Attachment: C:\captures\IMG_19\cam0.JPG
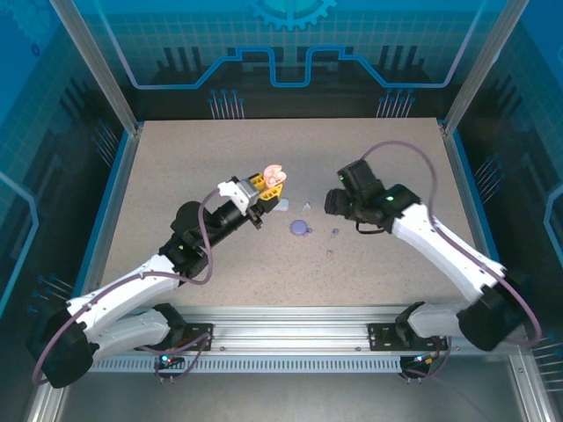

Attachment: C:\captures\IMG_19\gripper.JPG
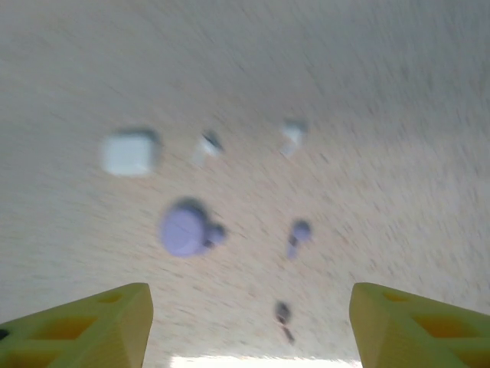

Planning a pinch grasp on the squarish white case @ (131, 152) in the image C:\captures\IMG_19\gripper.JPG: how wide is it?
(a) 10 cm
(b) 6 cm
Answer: b
